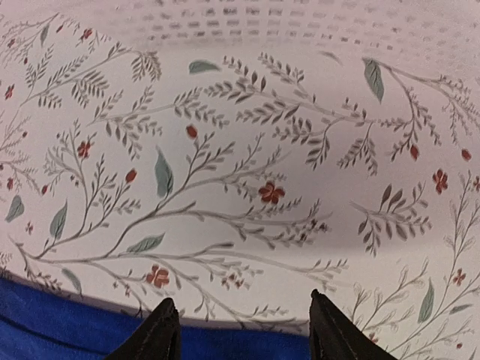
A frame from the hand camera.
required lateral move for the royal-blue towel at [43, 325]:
left
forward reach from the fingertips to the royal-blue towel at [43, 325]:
17 millimetres
